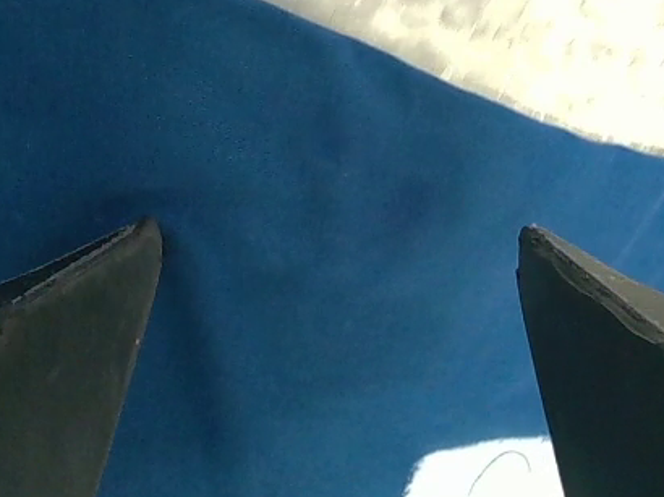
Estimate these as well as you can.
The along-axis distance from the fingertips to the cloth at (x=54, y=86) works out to 14 millimetres.
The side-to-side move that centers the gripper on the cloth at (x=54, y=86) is 58 millimetres left.
